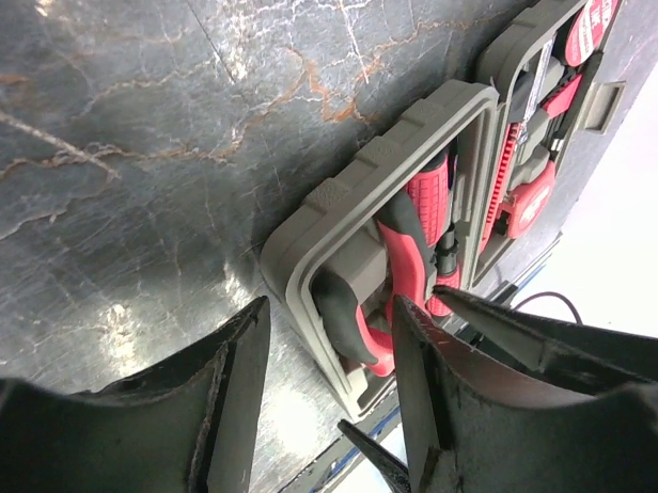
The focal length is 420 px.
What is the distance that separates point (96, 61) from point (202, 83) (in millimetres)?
24

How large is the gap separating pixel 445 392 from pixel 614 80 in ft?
1.576

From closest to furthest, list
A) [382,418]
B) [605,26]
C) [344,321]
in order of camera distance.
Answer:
[344,321]
[605,26]
[382,418]

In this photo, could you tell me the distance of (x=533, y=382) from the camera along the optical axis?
7.1 cm

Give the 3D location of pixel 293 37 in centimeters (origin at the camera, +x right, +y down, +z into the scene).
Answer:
(-1.0, -5.7, 11.5)

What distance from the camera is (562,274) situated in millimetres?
785

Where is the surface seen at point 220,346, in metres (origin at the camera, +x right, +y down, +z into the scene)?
(-0.025, 0.023, 0.096)

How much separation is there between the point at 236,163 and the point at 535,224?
1.586 feet

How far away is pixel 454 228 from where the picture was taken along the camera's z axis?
9.15 inches

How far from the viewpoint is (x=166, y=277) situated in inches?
4.99

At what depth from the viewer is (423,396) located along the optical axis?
92 millimetres

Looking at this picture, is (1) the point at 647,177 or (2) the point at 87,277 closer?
(2) the point at 87,277

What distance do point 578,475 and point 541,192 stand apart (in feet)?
1.027

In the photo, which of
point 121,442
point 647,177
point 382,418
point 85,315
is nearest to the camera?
point 121,442

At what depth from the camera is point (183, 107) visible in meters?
0.102

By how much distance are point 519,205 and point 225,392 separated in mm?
269

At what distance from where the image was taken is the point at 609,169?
65.7cm

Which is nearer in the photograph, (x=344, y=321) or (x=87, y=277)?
(x=87, y=277)

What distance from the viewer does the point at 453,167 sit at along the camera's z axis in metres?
0.193

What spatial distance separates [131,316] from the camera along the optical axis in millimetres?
125

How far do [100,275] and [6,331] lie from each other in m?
0.023

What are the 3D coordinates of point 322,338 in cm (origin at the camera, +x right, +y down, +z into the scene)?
(-0.3, 3.7, 16.6)

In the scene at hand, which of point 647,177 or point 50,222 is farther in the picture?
point 647,177
